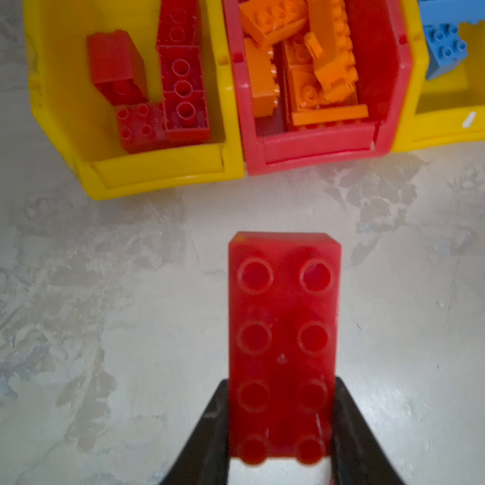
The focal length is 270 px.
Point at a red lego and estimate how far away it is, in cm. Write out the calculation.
Location: (284, 268)
Edges: (229, 348), (336, 348)
Apparent size = 336 - 229 = 107 px
Actual size ≈ 3.1 cm
Depth = focal length × actual size / apparent size = 270 × 3.1 / 107 = 7.8 cm
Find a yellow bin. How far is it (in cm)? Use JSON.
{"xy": [72, 110], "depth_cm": 19.3}
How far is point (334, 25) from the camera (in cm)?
20.2
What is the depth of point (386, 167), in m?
0.258
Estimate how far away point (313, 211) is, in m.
0.249
